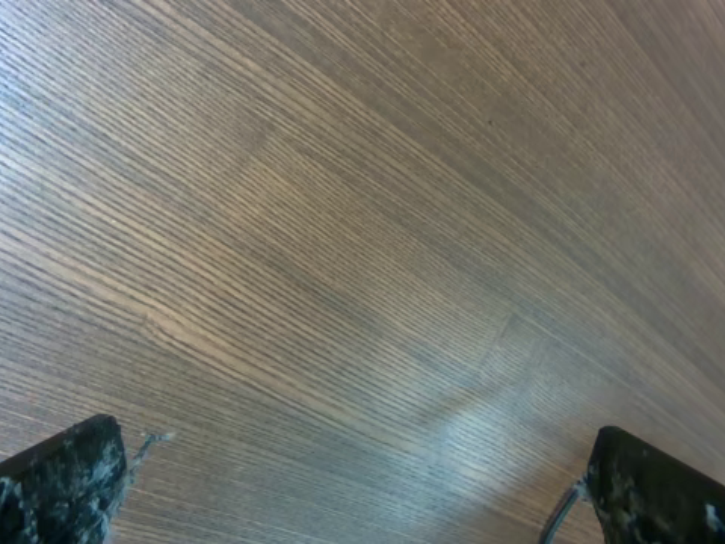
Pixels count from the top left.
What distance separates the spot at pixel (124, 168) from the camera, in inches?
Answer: 7.3
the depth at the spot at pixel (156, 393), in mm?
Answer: 198
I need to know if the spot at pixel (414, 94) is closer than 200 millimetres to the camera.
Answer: no
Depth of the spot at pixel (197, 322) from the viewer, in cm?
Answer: 20.2
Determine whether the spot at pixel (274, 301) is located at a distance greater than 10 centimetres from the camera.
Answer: yes
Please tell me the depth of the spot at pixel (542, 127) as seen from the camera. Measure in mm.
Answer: 274
